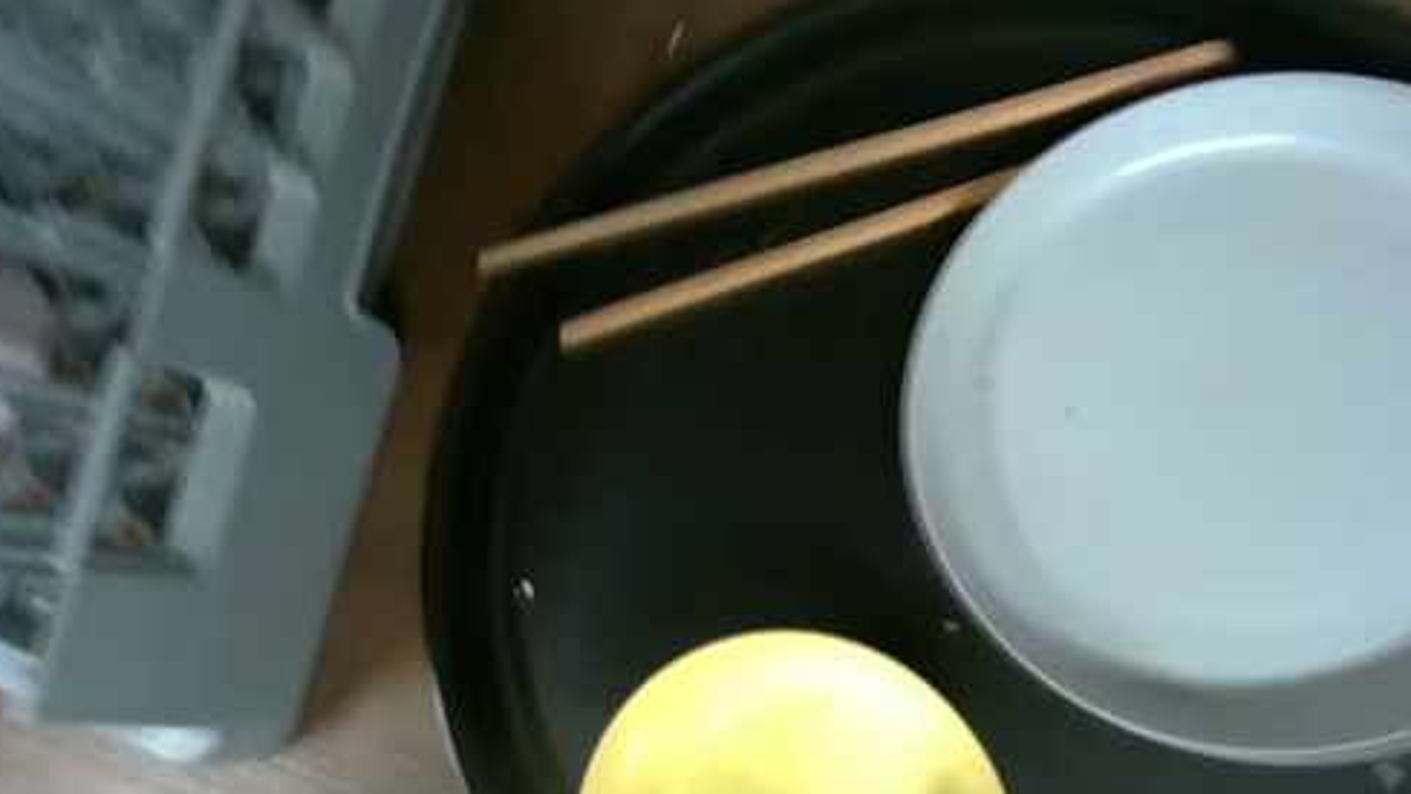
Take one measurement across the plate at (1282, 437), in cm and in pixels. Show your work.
Physical size: about 18.7 cm
Opposite edges: (1284, 73), (1284, 760)
Apparent size = 760 - 73 = 687 px
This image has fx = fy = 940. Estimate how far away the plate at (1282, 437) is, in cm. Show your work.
Depth = focal length * physical size / apparent size = 940 * 18.7 / 687 = 25.6 cm
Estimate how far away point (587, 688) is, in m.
0.318
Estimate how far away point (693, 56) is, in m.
0.338
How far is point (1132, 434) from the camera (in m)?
0.276
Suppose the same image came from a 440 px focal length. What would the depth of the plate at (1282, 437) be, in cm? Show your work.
Depth = focal length * physical size / apparent size = 440 * 18.7 / 687 = 12.0 cm
